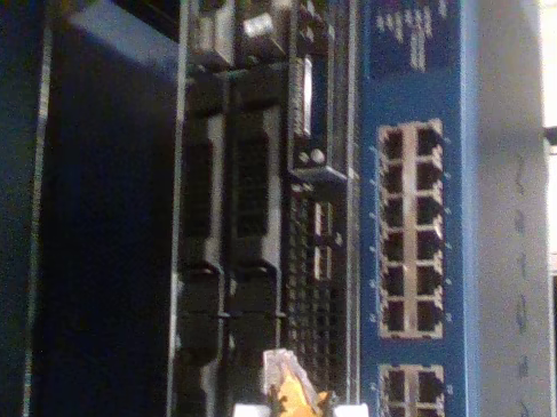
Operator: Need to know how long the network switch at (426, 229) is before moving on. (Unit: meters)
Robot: 0.088
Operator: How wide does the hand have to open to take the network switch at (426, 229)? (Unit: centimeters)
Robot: 2.6
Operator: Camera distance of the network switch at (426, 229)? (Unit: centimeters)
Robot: 27.6
